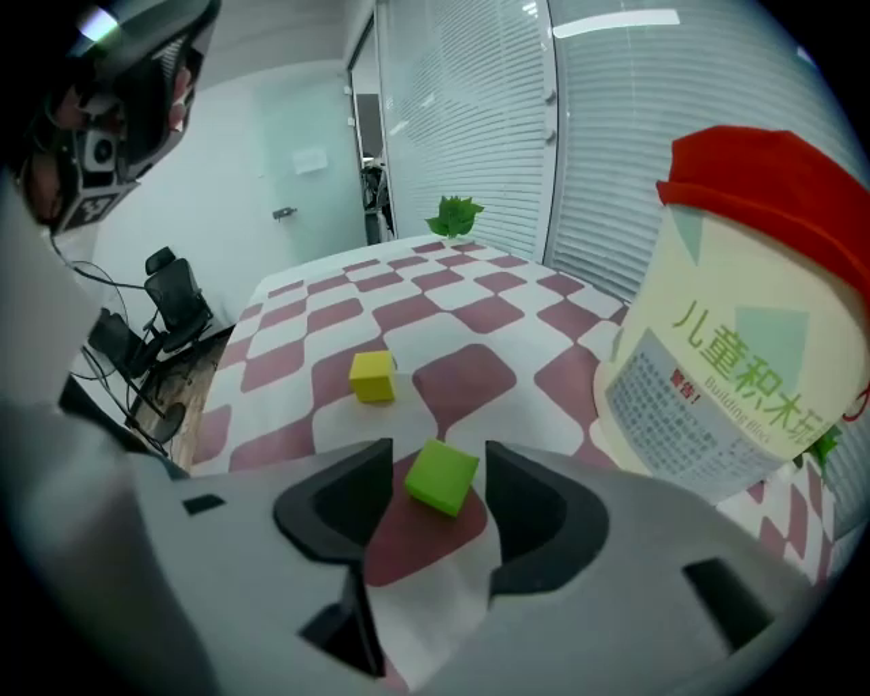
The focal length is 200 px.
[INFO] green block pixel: <442, 475>
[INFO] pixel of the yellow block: <374, 374>
